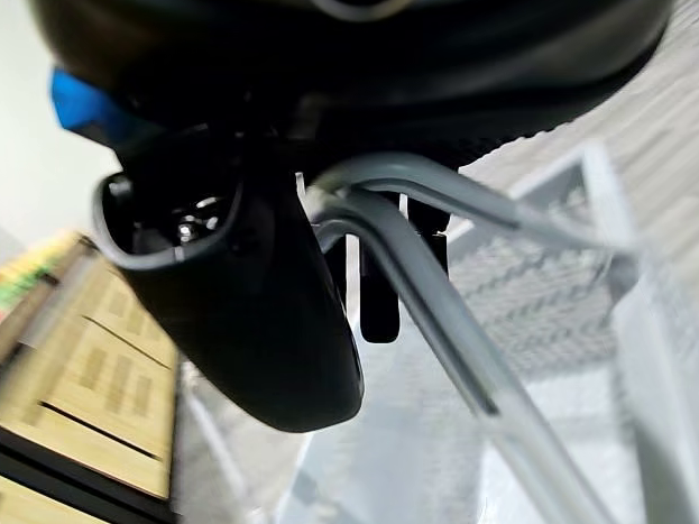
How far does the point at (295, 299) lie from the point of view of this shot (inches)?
2 inches

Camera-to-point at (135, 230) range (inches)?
2 inches

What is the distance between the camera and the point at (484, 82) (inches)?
2 inches

